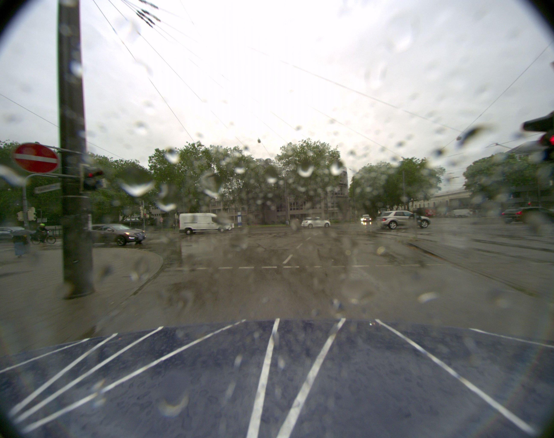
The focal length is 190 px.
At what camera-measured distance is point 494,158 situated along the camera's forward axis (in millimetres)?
40513

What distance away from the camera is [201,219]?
877 inches

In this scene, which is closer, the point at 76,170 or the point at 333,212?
the point at 76,170

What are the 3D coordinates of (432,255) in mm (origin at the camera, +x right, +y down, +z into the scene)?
(5559, 1234, 6984)

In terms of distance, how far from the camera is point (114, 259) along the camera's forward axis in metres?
9.41

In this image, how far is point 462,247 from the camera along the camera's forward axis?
8.48 meters

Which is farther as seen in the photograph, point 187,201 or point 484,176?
point 187,201

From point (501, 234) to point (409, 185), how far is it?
62.9m

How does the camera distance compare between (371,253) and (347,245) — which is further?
(347,245)

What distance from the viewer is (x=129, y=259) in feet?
30.1

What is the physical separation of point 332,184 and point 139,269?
3983 centimetres

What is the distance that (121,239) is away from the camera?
14505 millimetres

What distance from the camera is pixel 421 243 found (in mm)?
9248

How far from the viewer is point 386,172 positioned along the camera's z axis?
60.7 metres

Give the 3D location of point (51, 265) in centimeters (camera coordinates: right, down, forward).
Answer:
(-1038, 202, 892)

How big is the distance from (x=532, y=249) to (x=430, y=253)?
396 cm

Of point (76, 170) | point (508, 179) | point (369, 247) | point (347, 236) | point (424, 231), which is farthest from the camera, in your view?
point (508, 179)

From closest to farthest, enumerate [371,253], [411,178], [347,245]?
[371,253] < [347,245] < [411,178]

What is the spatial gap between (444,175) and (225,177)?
6261 cm

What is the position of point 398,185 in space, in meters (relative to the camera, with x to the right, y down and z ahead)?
(35.30, -10.58, 57.12)

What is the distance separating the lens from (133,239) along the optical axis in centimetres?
1486

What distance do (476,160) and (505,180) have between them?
678cm

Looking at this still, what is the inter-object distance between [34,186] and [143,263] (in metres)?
59.7
